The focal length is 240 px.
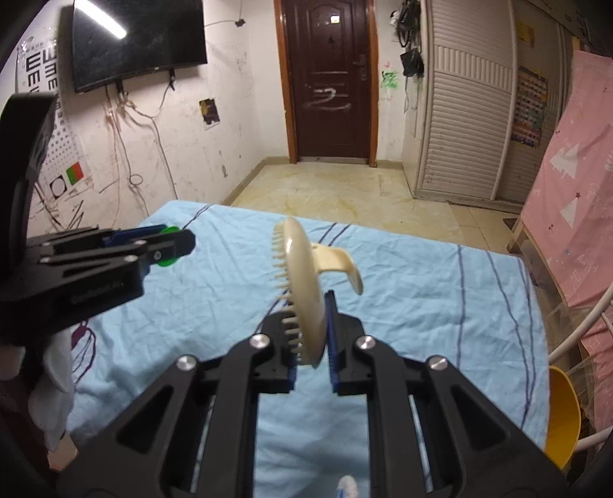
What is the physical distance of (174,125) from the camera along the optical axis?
42.96 inches

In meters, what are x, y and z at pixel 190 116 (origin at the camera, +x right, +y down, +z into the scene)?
(-0.763, -0.797, 1.205)

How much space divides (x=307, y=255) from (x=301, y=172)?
2251 millimetres

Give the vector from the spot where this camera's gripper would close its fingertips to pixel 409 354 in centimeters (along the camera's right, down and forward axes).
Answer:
(7.9, 5.5, 3.4)

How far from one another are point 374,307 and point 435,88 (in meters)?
1.666

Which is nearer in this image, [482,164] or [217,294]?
[217,294]

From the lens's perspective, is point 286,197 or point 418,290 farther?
point 286,197

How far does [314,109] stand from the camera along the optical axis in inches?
81.26

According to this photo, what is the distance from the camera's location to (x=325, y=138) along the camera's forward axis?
2246 millimetres

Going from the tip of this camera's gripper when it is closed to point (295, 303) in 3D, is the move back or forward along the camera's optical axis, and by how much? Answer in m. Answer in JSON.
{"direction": "back", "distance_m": 0.049}

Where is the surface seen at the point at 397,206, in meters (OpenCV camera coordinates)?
(0.658, -0.270, 1.702)

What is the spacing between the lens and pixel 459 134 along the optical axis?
134.1 centimetres

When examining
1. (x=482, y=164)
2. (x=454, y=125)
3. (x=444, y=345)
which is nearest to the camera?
(x=444, y=345)

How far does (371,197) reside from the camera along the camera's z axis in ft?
5.942

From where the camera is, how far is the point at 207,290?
228 mm

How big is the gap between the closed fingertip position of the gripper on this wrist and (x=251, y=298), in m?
0.107

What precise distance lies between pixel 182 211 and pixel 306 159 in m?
2.264

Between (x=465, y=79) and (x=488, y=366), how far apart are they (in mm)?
1779

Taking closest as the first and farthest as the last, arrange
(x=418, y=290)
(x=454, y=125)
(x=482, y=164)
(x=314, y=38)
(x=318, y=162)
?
(x=418, y=290)
(x=454, y=125)
(x=482, y=164)
(x=314, y=38)
(x=318, y=162)

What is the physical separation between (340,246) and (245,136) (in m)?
2.069

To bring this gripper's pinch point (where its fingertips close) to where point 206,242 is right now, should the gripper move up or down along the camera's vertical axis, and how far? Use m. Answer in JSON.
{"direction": "up", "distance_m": 0.036}

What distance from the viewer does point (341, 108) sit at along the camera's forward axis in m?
2.012

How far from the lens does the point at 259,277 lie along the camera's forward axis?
0.239 m

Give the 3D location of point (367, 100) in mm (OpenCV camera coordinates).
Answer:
(536, -1332, 1890)

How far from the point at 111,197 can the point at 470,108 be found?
2.196 meters

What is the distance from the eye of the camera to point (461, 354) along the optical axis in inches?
6.02

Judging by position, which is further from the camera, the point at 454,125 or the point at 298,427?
the point at 454,125
